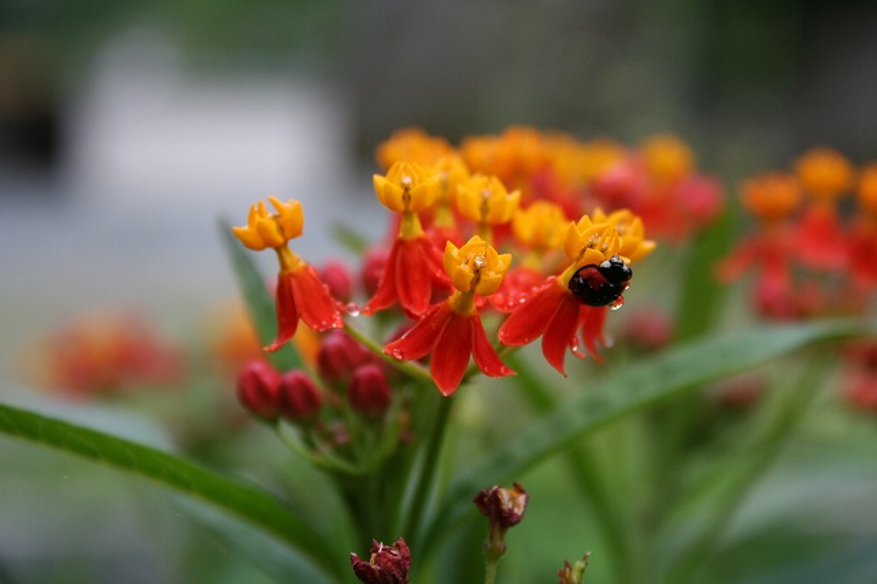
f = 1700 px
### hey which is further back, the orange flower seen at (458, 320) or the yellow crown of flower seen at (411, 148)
the yellow crown of flower

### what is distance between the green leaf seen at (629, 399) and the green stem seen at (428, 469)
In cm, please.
2.5 centimeters

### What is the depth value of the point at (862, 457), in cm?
24.4 centimeters

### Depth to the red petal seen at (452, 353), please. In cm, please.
16.4 centimeters

